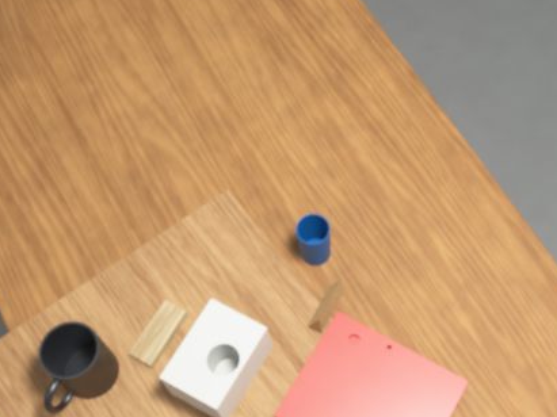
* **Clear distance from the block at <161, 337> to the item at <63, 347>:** 0.018 meters
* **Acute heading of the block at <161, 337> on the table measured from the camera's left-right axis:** 59 deg
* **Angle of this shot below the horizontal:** 62 deg
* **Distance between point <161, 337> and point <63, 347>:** 0.127 meters
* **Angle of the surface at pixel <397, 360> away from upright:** 90 deg
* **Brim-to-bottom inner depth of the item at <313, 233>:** 0.074 meters
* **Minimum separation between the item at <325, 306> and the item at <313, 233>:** 0.037 meters
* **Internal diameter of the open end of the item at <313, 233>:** 0.043 meters
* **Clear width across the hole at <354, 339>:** 0.016 meters
